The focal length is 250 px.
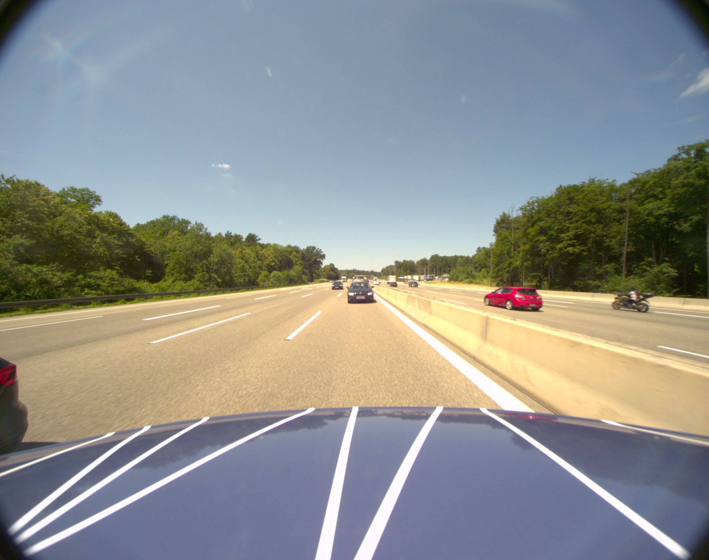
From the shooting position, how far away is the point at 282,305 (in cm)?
1728

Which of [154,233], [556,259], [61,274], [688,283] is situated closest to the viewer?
[61,274]

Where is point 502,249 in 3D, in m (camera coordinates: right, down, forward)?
(45.36, -10.22, 76.89)

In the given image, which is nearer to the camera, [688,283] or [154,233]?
[688,283]

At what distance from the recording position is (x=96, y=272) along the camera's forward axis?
2402 centimetres

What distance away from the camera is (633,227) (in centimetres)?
4685

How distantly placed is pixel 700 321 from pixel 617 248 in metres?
50.0

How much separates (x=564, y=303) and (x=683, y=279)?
69.1 metres

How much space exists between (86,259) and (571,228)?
288ft

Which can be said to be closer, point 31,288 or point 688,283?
point 31,288

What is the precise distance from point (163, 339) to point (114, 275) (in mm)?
25951

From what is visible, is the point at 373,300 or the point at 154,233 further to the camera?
the point at 154,233

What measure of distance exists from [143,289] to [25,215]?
10.6 m

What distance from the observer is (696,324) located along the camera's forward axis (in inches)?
468

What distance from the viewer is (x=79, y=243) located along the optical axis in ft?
81.0

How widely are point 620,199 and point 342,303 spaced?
68.8 m

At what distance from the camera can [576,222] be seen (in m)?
54.5

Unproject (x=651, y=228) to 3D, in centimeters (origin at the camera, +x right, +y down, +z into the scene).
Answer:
(5666, -1043, 4766)

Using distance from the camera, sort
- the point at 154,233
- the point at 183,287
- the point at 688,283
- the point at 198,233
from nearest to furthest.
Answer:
1. the point at 183,287
2. the point at 198,233
3. the point at 688,283
4. the point at 154,233

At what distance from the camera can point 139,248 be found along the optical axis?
143ft

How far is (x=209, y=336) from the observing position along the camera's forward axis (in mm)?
7916

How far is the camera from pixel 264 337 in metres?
7.61

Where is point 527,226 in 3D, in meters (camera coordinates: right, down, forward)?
(47.65, -15.53, 69.15)
